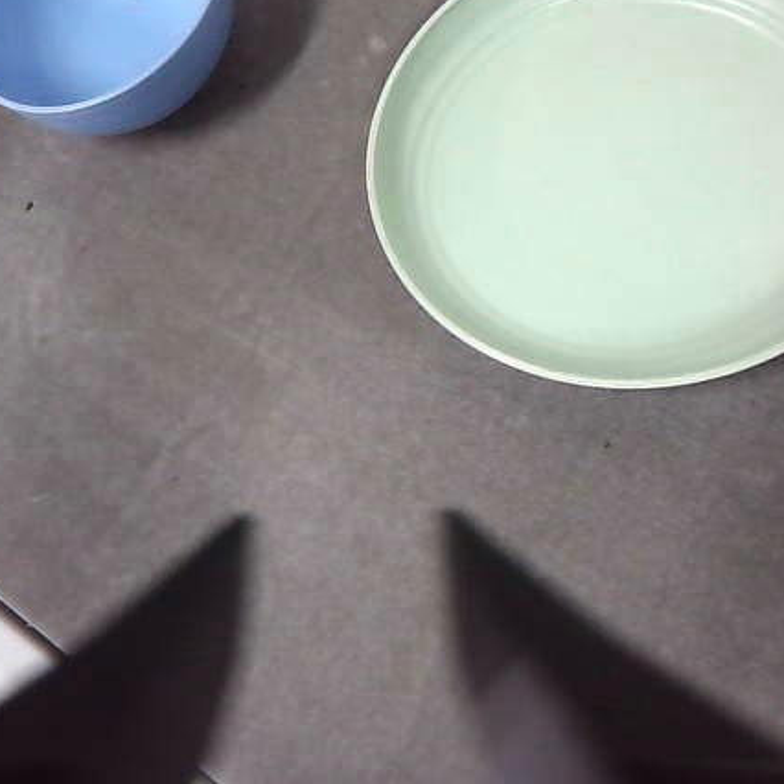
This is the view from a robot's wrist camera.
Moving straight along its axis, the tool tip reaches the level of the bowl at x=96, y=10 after thirty-six centimetres.
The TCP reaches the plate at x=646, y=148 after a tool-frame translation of twelve centimetres to the right, two centimetres up and twenty-four centimetres forward.
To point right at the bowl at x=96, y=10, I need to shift thirteen centimetres to the left and eight centimetres up.
